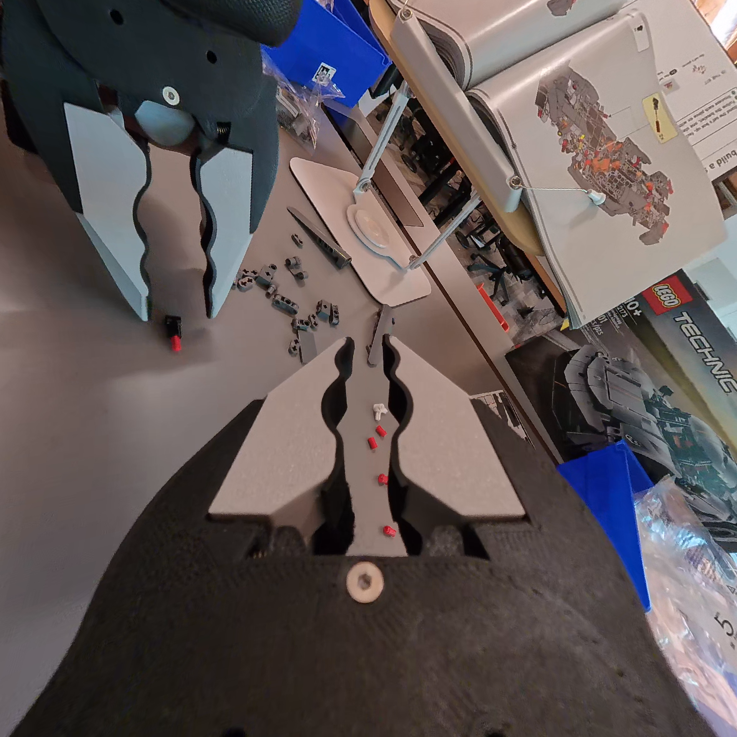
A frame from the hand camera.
Question: Work out how far the surface at (357, 274) is from the camera's viewpoint. (Unit: cm)
Answer: 37.5 cm.

Question: How far is the surface at (665, 506) from where the picture was taken, in cm?
Answer: 39.6 cm.

Question: Depth-wise, the surface at (541, 126) or the surface at (142, 548): which comes first?
Answer: The surface at (142, 548).

Question: From this vantage point, how far off is the surface at (272, 394), in cm?
Answer: 9.6 cm.

Question: Please report the distance between the lens and the surface at (175, 163). (Unit: cm)
Answer: 26.4 cm.

Question: The surface at (477, 168) is how far from the camera, in cm?
Answer: 29.7 cm.

